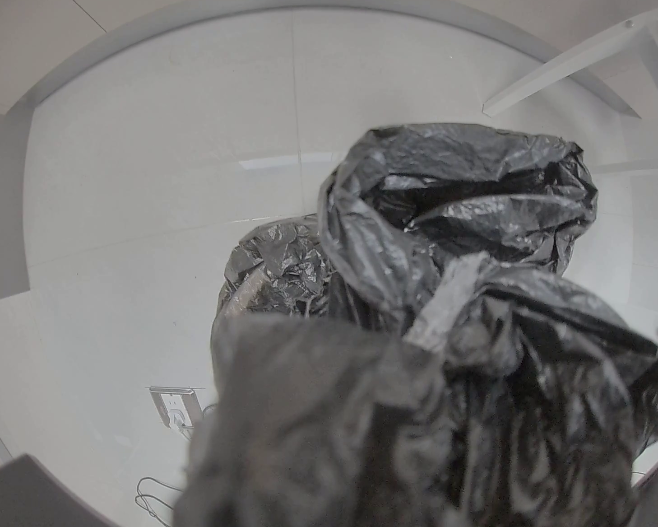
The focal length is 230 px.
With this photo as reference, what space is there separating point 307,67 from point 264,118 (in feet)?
0.432

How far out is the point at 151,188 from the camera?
36.9 centimetres

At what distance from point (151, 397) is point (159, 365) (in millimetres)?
100

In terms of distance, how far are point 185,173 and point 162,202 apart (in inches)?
2.70

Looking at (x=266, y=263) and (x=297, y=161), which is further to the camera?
(x=297, y=161)

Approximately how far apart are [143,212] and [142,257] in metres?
0.085

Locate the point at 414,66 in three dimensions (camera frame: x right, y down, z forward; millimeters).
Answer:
(168, -409, 376)

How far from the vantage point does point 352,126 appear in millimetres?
386

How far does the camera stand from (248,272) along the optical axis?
0.158 meters

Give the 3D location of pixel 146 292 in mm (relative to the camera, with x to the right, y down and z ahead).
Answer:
(-354, 51, 385)

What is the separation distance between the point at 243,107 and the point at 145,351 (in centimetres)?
51.2

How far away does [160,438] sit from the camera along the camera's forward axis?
1.362 ft

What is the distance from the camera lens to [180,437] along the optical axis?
41.9 centimetres

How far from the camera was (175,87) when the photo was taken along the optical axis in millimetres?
349

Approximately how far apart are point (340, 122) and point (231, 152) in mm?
199

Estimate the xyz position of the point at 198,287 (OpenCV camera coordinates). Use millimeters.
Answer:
(-238, 42, 393)

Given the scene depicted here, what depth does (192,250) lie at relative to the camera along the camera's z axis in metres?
0.387

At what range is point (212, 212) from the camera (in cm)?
38.4

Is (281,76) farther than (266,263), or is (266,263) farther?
(281,76)

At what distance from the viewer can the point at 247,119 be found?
0.371 m

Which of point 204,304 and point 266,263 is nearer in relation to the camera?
point 266,263
